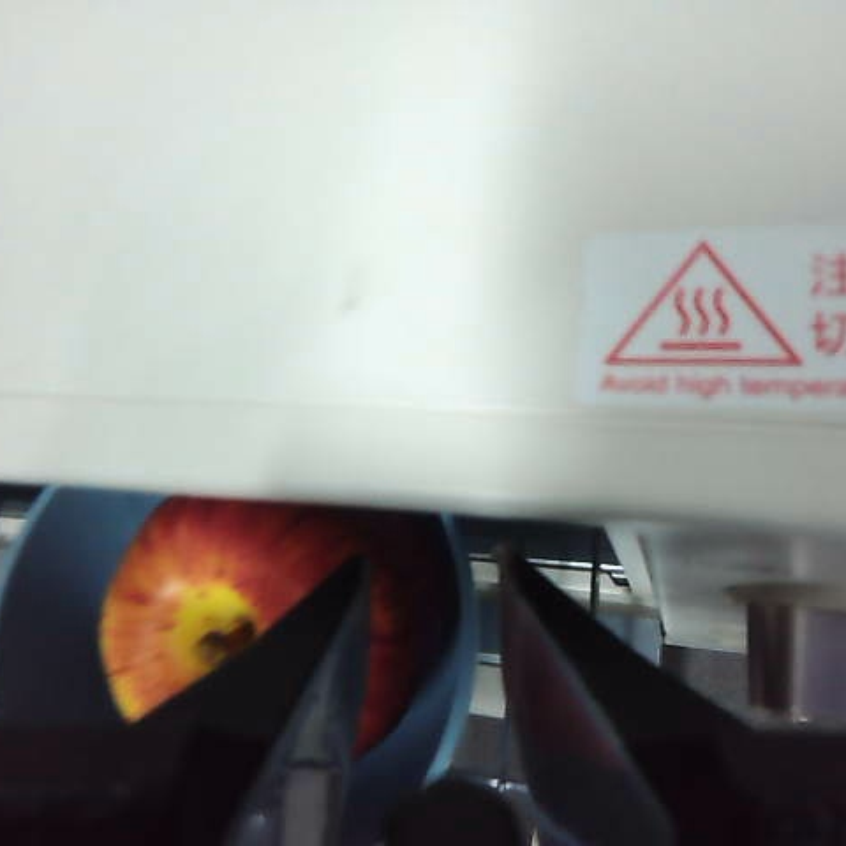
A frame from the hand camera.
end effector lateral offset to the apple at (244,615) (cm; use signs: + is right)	-3.6
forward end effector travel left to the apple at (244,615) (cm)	1.0
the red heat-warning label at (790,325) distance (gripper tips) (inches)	2.9
